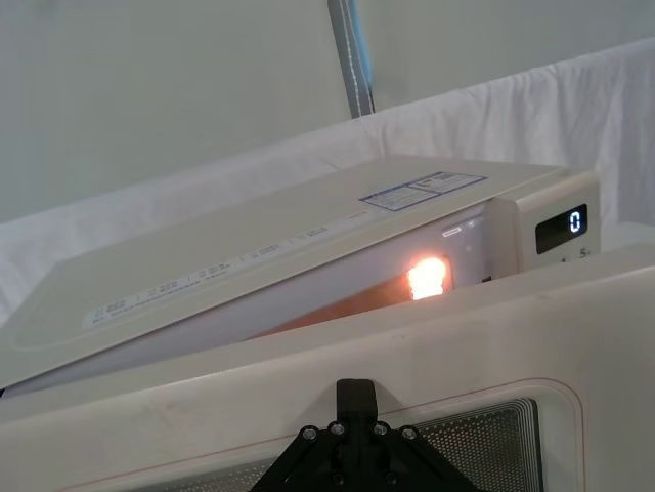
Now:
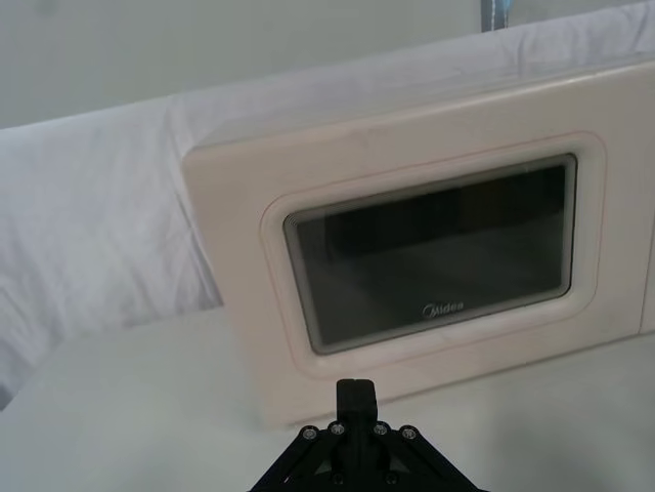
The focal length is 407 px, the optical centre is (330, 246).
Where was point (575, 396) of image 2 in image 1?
out of view
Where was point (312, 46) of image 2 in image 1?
[174, 136]
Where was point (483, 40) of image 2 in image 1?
[346, 129]
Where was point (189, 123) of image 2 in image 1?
[15, 261]
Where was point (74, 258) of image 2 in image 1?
out of view
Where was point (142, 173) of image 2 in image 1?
out of view
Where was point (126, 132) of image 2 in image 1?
out of view
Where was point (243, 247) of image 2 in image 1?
out of view
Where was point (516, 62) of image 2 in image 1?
[382, 147]
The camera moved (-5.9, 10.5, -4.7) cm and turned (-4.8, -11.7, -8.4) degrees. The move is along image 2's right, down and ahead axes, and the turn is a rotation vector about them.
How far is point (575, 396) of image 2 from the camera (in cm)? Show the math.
In image 1: out of view, so can't triangulate
Depth ≈ 33.7 cm
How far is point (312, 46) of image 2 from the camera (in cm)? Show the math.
In image 1: (174, 136)
Lens distortion: small
With the camera's turn undone = (174, 136) rotated by (4.8, 11.7, 8.4) degrees = (280, 90)
Shift in y = 90 - 46 = 44 px
Pixels from centre = 90 - 246 = -156 px
Depth = (focal length × move down - pixels from centre × move ahead) / shift = (407 × 10.5 - (-156) × (-4.7)) / 44 = (4273.5 - 733.2) / 44 = 3540.3 / 44 = 80.5 cm
